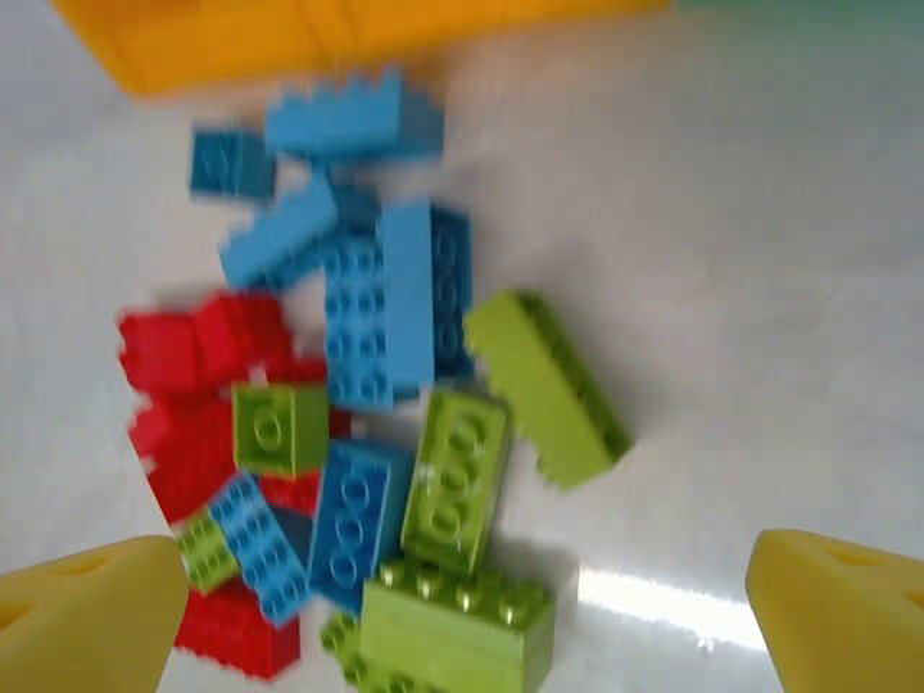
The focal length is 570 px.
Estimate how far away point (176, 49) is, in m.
0.233
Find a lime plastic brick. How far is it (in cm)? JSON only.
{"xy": [280, 419], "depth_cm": 21.2}
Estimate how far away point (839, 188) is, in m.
0.162
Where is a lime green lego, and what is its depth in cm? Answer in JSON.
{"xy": [514, 332], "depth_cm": 17.6}
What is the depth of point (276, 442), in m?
0.215
